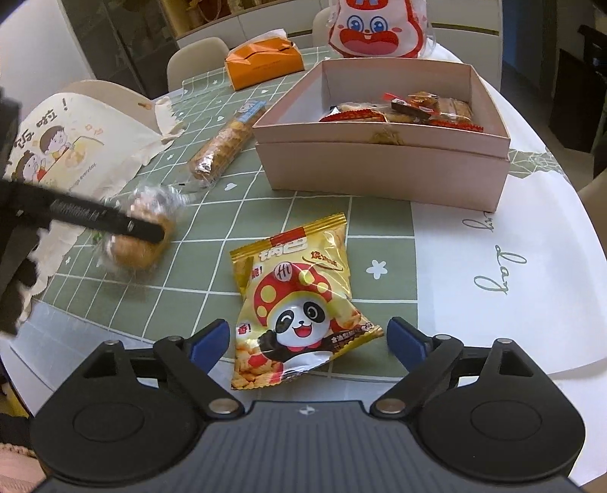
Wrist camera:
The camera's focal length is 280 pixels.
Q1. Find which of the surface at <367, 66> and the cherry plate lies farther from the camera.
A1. I can't tell, because I don't see any cherry plate.

Q2. Depth-wise, the surface at <198, 356> or the surface at <247, 154>: which comes first?
A2. The surface at <198, 356> is nearer.

Q3. Find out if the red-white rabbit pouch is farther than 25 cm from the camera
True or false?
A3. True.

Q4. How far does the surface at <529, 280> sit from the surface at <215, 312>?
A4. About 22.4 cm apart.

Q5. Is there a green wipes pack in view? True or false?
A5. False.

